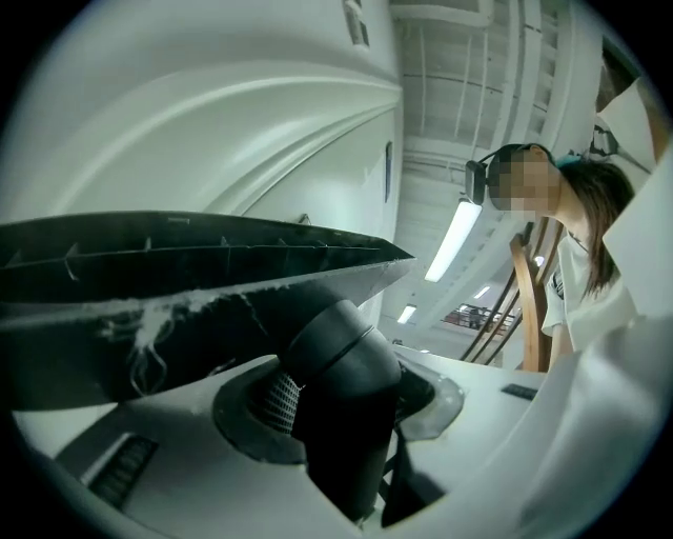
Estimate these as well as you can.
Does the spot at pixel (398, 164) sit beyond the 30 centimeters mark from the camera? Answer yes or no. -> Yes.
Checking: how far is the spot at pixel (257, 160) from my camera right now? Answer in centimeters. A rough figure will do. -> 12 centimeters.
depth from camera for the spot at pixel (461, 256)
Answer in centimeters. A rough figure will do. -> 179 centimeters.
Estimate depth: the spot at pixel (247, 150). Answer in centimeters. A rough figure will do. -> 10 centimeters.
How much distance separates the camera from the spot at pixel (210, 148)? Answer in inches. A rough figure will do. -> 3 inches.
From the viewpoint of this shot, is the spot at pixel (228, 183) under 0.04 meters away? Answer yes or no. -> No.
